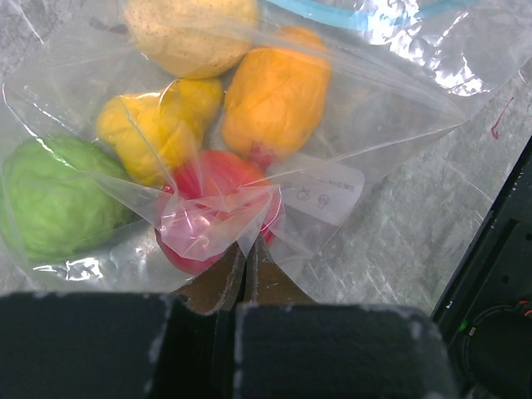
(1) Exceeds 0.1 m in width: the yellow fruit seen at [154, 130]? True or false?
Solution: False
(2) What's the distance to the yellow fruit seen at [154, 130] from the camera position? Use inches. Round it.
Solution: 7
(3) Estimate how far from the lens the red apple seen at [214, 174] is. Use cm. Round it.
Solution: 19
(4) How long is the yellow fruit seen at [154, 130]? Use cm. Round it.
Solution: 7
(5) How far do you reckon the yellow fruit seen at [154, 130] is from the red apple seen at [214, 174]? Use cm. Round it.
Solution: 4
